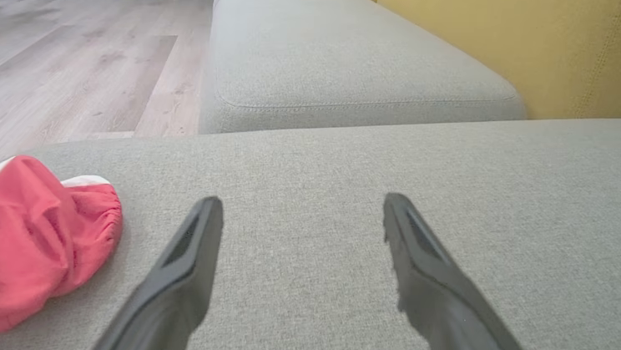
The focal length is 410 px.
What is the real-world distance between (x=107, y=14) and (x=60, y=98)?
62.97 inches

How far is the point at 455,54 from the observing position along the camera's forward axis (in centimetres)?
83.9

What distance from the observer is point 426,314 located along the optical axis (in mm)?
82

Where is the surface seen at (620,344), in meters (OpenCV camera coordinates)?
(0.178, 0.098, 0.232)

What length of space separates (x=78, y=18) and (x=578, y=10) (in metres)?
2.90

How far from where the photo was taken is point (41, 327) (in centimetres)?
23.0

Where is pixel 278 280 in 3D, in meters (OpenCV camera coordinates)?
(-0.021, 0.068, 0.264)

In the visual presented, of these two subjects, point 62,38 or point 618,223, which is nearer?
point 618,223

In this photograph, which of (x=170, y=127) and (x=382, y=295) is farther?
(x=170, y=127)

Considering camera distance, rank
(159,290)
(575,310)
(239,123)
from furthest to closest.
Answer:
(239,123)
(575,310)
(159,290)

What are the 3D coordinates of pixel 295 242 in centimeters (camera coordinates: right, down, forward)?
(-1.0, 4.8, 29.2)

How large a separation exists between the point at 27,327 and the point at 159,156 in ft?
0.69

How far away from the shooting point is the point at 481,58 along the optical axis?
2.984 ft

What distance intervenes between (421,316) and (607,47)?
2.408 feet

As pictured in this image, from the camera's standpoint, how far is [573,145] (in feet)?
1.44

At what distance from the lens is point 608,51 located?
24.77 inches

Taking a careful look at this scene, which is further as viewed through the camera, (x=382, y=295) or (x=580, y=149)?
(x=580, y=149)

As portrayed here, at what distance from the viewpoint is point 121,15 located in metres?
2.72

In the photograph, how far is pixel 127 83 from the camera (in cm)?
163.5

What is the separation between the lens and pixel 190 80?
1692 millimetres

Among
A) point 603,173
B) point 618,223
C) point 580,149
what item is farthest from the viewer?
point 580,149

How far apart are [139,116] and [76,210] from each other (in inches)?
46.24

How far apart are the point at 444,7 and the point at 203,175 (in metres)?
0.94
